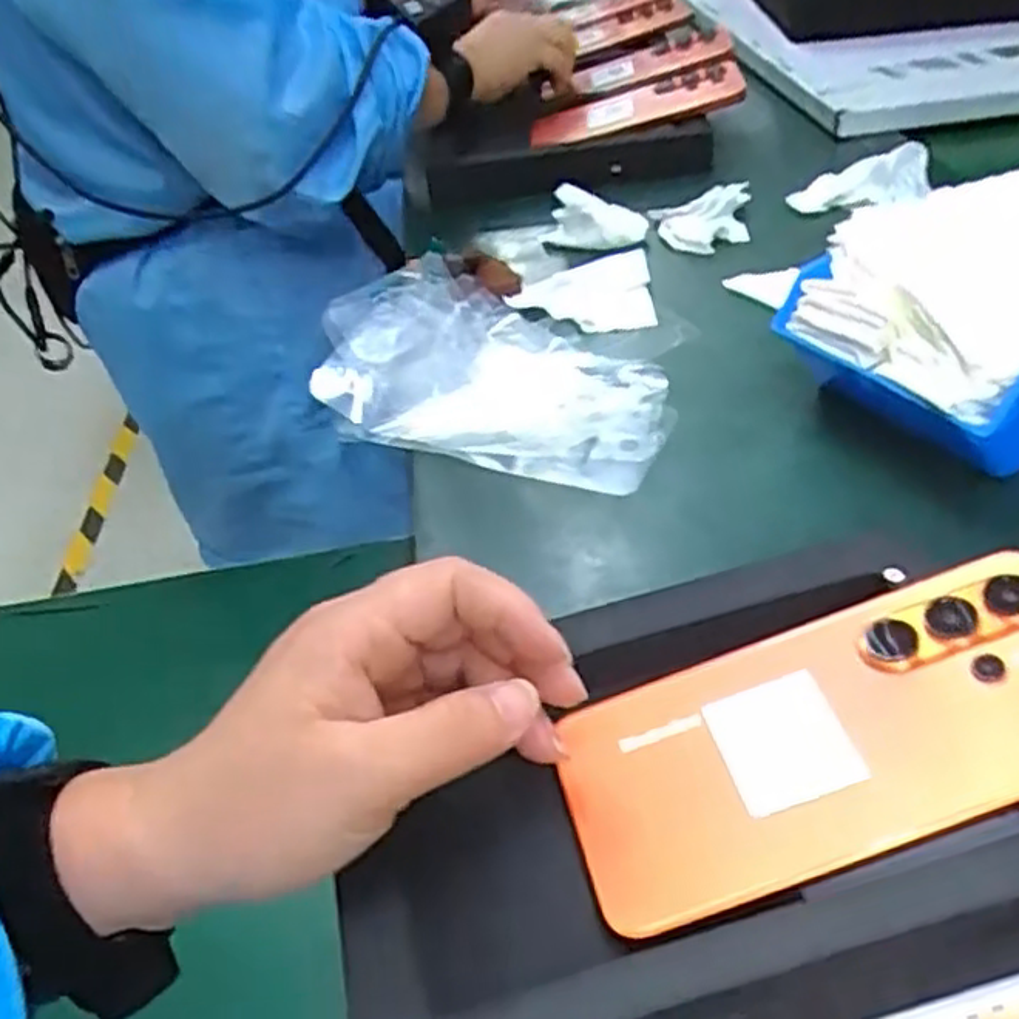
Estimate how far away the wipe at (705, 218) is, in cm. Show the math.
Opposite edges: (656, 232), (750, 200)
Physical size ≈ 6.6 cm
Size in the image = √((750 − 656)² + (232 − 200)²) = 99 px
Focal length ≈ 930 px
Depth = focal length × physical size ÷ size in the image = 930 × 6.6 ÷ 99 = 62.0 cm
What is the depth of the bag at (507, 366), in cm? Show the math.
Opposite edges: (326, 333), (673, 413)
Physical size ≈ 18.7 cm
Size in the image = √((673 − 326)² + (413 − 333)²) = 356 px
Depth = focal length × physical size ÷ size in the image = 930 × 18.7 ÷ 356 = 48.9 cm
